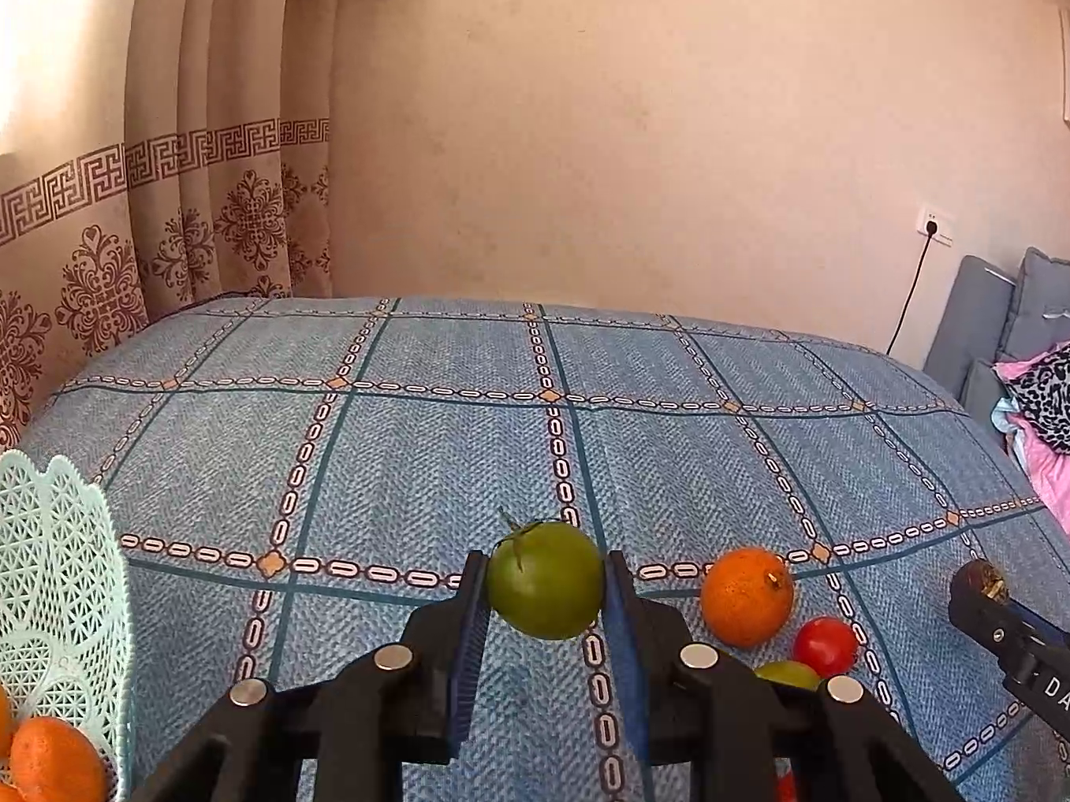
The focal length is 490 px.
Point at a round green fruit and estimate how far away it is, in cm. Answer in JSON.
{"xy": [545, 574], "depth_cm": 10.4}
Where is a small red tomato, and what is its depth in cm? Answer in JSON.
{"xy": [825, 642], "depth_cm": 15.2}
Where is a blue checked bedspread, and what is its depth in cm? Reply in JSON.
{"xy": [300, 467], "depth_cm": 21.5}
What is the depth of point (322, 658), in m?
0.146
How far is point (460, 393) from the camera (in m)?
0.285
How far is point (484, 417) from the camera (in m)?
0.268
